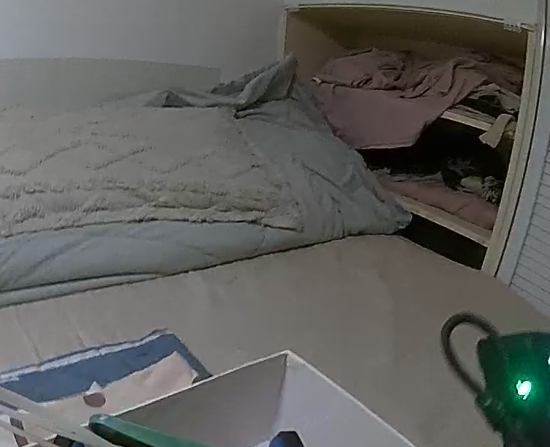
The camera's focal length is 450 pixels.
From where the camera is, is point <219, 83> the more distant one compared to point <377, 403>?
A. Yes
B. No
A

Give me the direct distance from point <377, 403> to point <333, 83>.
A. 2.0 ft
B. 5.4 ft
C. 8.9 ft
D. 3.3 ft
D

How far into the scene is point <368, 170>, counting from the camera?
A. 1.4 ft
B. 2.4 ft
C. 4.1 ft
C

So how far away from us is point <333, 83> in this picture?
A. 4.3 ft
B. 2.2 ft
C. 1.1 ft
A

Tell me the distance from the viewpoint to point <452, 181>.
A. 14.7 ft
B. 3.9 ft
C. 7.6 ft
B

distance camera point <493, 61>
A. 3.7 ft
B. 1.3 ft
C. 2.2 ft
A

